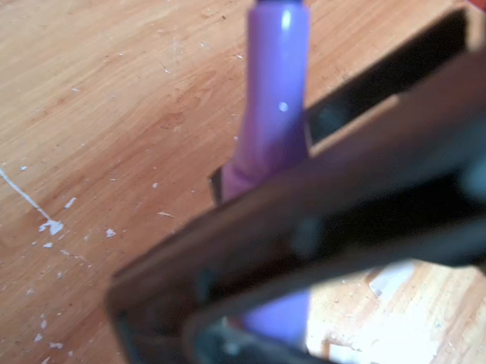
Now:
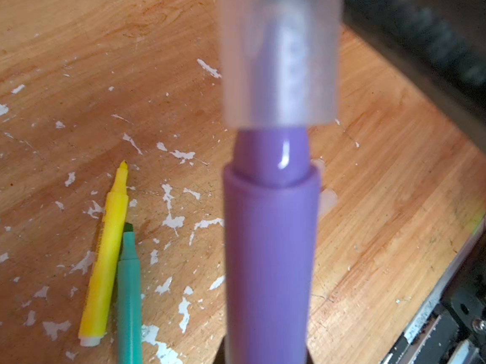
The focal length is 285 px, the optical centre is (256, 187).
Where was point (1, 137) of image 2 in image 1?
[58, 256]
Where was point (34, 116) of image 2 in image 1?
[86, 227]
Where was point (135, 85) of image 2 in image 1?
[177, 177]
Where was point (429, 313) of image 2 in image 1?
out of view
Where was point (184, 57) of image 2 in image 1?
[221, 138]
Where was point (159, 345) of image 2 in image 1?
out of view
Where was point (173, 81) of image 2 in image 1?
[214, 165]
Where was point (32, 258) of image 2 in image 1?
out of view
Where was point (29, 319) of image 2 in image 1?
out of view
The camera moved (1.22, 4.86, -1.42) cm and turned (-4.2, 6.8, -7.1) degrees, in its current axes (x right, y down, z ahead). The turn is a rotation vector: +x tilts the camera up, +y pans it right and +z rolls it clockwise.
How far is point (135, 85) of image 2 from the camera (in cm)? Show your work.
In image 1: (177, 177)
Lens distortion: small, but non-square pixels can throw off triangulation
Depth by eye ≈ 25.7 cm
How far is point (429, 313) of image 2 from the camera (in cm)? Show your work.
In image 1: out of view, so can't triangulate
Depth by eye ≈ 27.2 cm
